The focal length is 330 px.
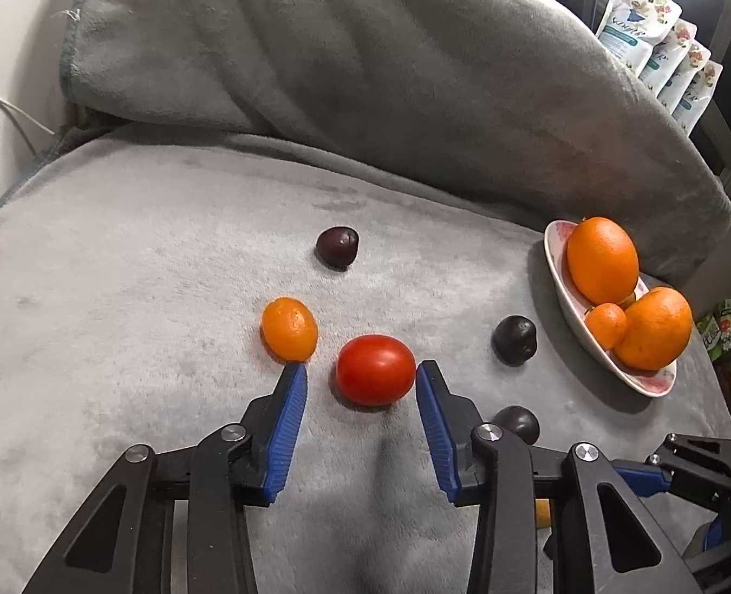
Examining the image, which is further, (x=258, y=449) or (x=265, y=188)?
(x=265, y=188)

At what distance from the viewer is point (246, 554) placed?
0.047 meters

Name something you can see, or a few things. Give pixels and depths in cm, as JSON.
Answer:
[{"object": "red tomato", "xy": [375, 377], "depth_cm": 12.7}, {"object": "small orange citrus", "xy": [288, 328], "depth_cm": 13.5}, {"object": "grey plush blanket", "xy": [124, 302], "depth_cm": 12.7}]

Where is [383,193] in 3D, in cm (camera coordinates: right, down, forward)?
(1.3, -7.8, 24.3)

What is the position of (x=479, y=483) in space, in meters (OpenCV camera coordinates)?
(0.027, 0.044, 0.066)

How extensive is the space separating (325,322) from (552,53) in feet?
0.779

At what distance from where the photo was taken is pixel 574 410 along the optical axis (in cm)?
17.1

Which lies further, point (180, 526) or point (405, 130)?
point (405, 130)

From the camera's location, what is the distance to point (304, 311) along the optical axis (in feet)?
0.466

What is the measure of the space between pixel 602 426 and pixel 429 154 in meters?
0.238

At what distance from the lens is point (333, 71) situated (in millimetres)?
186

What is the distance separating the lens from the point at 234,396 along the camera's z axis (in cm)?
12.4

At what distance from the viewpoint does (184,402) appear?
4.48 inches

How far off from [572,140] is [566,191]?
56mm

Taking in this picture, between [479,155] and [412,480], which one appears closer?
[412,480]

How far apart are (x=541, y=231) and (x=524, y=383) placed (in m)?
0.191

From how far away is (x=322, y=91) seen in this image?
0.200 meters

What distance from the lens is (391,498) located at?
0.117 metres
